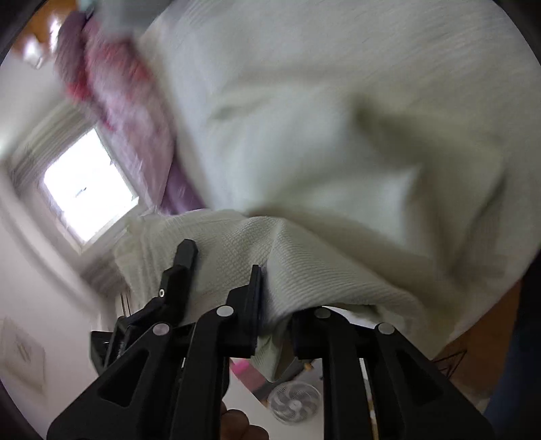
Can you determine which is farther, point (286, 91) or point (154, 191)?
point (154, 191)

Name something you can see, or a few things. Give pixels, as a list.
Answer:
- pink-purple quilt (122, 101)

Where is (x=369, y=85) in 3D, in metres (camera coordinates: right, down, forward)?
(0.058, -0.079, 0.092)

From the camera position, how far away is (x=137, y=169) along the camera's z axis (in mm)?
681

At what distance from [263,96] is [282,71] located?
3.8 centimetres

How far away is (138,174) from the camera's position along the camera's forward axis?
699 mm

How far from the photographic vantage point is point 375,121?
105mm

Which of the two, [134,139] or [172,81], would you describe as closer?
[172,81]

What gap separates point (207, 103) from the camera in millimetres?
241

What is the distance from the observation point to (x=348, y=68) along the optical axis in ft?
0.304

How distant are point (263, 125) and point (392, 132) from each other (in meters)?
0.129

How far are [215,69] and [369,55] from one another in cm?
17.0

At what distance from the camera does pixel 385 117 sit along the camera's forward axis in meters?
0.098

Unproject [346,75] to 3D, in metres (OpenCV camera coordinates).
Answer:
(0.047, -0.088, 0.098)

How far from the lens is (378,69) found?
8.0cm

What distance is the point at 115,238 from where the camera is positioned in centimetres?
271.0

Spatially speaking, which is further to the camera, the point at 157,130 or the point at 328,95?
the point at 157,130

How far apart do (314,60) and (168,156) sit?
61.2cm
